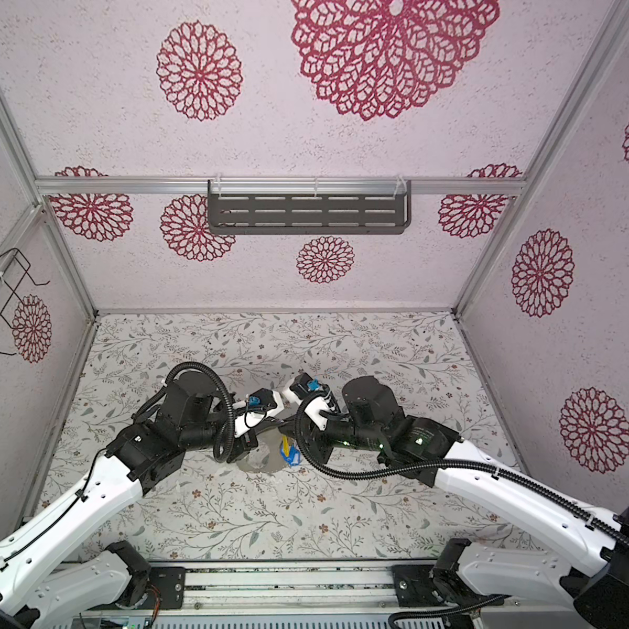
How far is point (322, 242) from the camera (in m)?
1.10
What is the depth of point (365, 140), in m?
0.89
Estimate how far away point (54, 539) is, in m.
0.43
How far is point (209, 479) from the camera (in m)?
0.89
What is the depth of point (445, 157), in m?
0.92
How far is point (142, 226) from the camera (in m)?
1.05
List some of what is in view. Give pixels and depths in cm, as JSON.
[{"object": "aluminium base rail", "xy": [300, 589], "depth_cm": 76.9}]
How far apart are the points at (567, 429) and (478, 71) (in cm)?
77.7
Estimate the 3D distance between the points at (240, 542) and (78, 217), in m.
0.89
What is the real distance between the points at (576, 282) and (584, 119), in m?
0.34
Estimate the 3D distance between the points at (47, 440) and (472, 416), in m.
1.10
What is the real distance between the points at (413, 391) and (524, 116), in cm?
67.5
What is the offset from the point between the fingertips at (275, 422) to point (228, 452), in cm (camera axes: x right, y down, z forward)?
-8.1, 3.7, -5.8
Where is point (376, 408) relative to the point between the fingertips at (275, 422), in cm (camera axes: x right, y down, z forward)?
13.3, -5.0, -15.7
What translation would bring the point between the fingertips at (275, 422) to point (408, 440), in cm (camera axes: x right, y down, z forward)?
17.6, -0.6, -16.2
